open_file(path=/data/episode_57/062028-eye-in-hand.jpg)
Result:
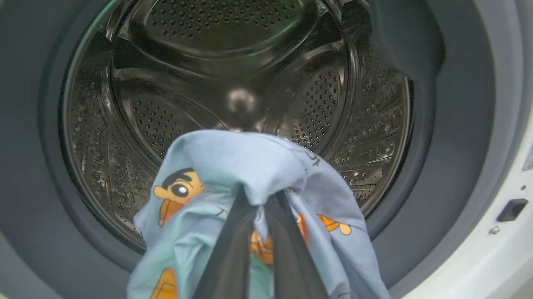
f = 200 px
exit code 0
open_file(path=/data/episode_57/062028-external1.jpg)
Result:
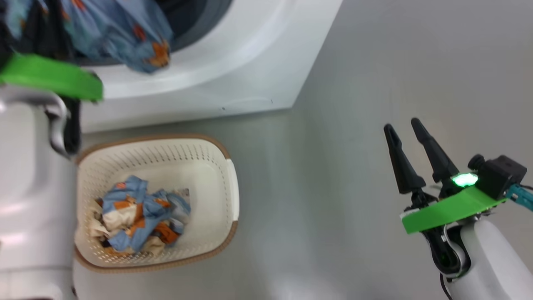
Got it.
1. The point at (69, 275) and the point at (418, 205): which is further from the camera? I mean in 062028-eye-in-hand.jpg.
point at (418, 205)
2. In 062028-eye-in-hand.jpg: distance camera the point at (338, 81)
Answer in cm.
40.1
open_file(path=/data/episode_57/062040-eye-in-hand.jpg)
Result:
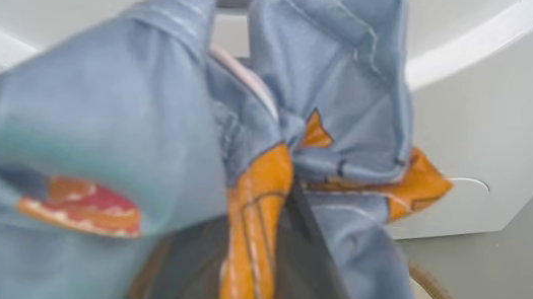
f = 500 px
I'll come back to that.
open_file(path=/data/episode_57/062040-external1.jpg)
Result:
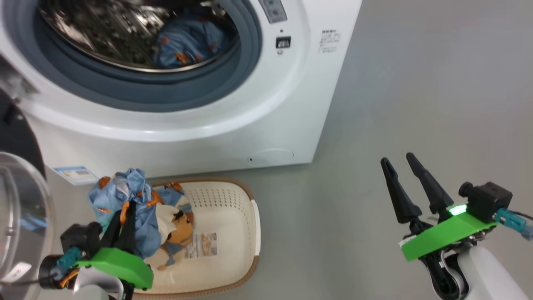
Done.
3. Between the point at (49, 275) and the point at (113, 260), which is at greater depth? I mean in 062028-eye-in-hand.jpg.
point at (113, 260)
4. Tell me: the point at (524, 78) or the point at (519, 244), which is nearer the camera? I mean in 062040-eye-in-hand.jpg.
point at (524, 78)
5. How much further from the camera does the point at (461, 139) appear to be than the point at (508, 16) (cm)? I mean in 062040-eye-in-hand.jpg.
9.2
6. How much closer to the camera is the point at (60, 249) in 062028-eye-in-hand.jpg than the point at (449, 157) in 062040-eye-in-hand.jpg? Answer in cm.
28.5
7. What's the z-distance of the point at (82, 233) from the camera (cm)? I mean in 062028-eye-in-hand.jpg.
15.6
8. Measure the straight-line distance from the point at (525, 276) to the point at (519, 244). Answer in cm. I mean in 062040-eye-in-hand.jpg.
3.4
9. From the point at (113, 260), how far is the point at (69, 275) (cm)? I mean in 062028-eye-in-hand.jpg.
4.2
